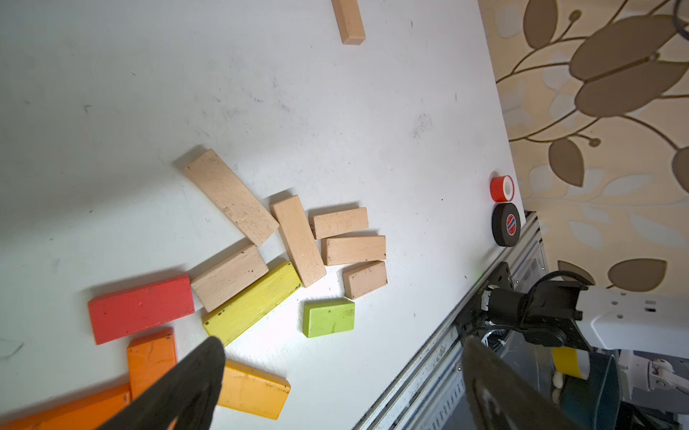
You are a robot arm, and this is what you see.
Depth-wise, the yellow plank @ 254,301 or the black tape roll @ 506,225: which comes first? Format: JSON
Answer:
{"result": "yellow plank"}
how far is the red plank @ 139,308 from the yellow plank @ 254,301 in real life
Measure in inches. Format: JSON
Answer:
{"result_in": 3.3}
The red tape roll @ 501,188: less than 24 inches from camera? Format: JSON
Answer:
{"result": true}
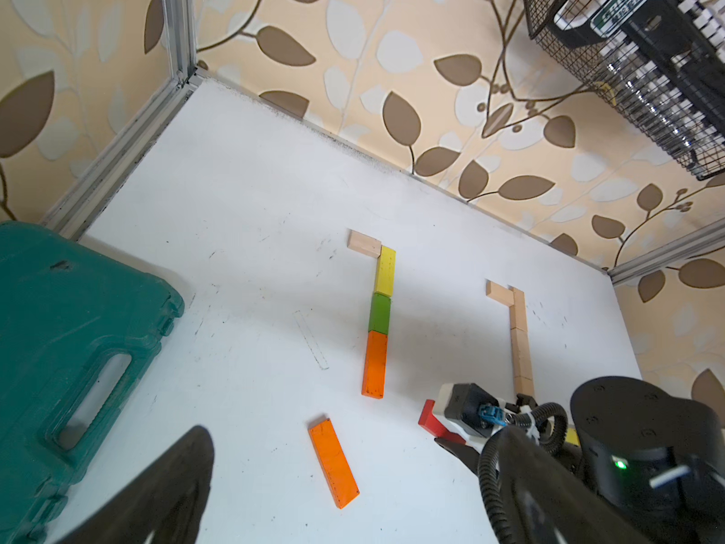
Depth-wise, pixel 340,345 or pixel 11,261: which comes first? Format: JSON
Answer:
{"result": "pixel 11,261"}
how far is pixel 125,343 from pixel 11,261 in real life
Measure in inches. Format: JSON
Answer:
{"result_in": 5.1}
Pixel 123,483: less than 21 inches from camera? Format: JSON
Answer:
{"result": true}
